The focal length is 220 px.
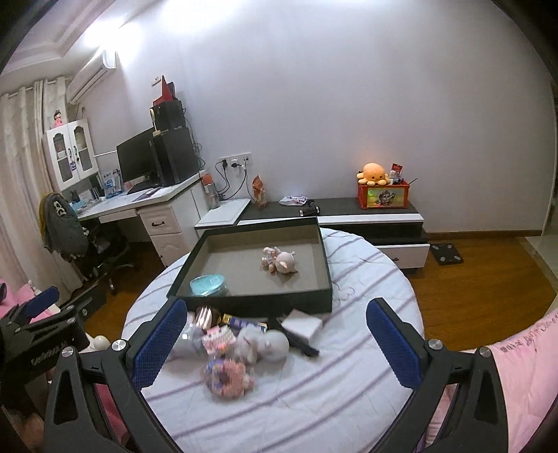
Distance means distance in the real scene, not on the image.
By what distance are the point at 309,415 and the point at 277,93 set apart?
5.014ft

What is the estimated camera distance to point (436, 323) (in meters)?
0.866

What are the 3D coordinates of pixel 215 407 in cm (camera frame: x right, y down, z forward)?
(-7.7, 21.7, 20.6)

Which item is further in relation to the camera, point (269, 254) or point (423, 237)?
point (423, 237)

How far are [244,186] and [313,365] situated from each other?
1.473 m

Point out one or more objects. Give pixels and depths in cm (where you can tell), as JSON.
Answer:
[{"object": "ring-shaped plush", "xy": [226, 377]}, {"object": "low dark cabinet", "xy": [366, 212], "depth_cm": 123.8}, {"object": "teal egg-shaped case", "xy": [208, 284], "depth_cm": 37.9}, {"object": "copper cup", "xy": [205, 315], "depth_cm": 31.1}, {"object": "round striped table", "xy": [349, 383], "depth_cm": 21.3}, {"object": "white box", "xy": [302, 327], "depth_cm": 28.7}]

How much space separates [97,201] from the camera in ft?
5.535

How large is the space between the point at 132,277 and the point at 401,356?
2.181 m

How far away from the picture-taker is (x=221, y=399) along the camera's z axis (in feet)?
0.711

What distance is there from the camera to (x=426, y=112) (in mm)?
1017

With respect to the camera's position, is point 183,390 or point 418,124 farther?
point 418,124

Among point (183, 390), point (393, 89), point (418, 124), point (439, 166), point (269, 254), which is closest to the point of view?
point (183, 390)

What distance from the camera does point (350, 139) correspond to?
126.3 cm

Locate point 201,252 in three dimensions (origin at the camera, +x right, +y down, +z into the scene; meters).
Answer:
(-0.174, 0.031, 0.489)

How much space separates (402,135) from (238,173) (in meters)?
1.220

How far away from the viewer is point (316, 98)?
1.157m

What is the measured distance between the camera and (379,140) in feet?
4.008

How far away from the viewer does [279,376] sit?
0.794ft
